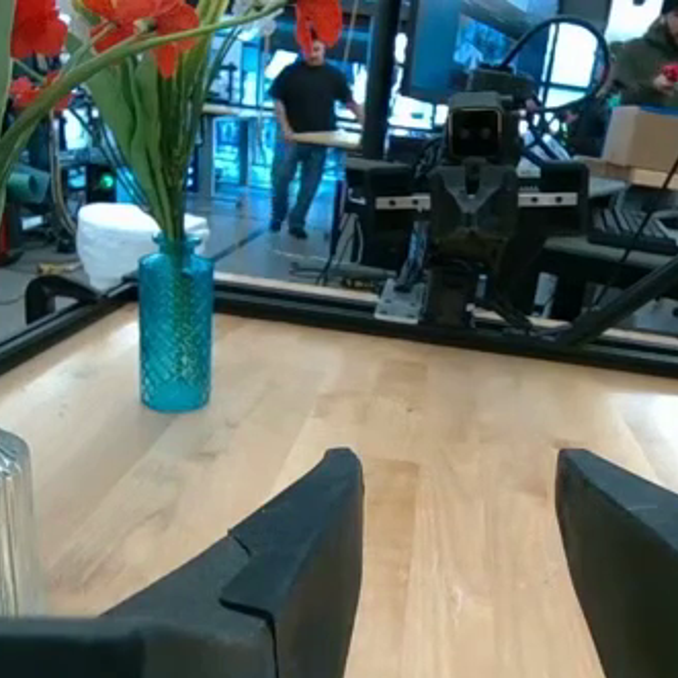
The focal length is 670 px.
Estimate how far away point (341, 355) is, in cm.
68.0
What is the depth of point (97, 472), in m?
0.423
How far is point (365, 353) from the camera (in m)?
0.697
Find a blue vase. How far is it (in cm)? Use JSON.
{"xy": [177, 326], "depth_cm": 50.0}
